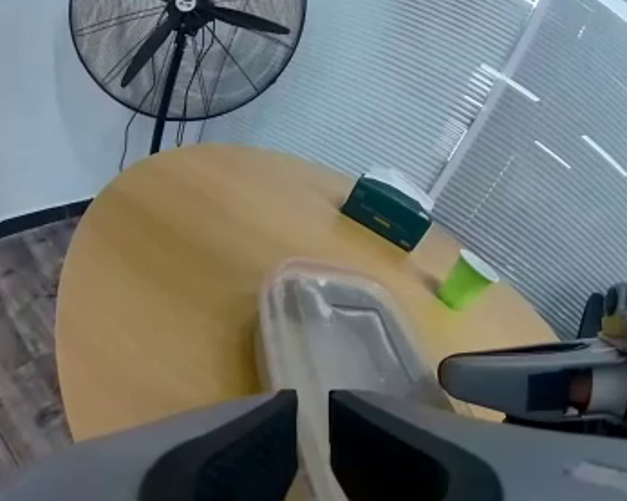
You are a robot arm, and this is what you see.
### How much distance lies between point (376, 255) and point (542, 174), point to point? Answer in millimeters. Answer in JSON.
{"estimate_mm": 822}

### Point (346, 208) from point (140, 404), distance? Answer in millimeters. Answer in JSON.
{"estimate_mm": 441}

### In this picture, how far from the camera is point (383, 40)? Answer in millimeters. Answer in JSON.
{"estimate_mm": 837}

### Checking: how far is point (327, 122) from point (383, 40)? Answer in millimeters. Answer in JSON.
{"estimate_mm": 366}

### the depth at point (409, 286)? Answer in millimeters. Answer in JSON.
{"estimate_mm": 384}

